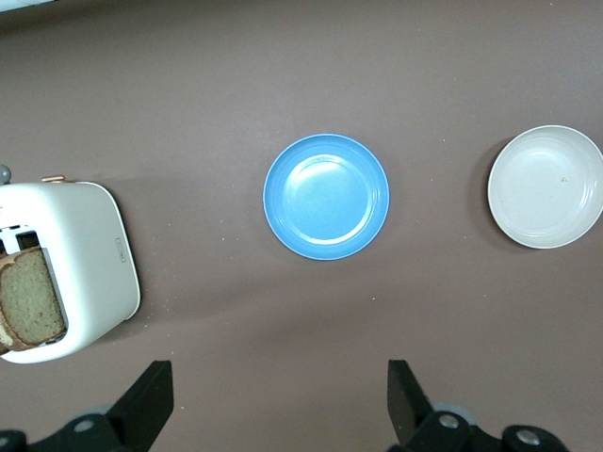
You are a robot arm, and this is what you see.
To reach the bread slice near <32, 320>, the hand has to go left.
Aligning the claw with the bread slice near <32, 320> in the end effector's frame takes 300 millimeters to the left and 63 millimeters down.
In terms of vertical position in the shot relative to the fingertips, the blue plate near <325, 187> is further up.
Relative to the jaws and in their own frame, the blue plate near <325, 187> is 43 millimeters to the right, 92 millimeters up and 432 millimeters forward.
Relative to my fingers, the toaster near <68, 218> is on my left.
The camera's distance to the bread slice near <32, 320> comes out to 412 millimeters.
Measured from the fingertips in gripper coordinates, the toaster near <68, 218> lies 285 millimeters to the left, 51 millimeters up and 293 millimeters forward.
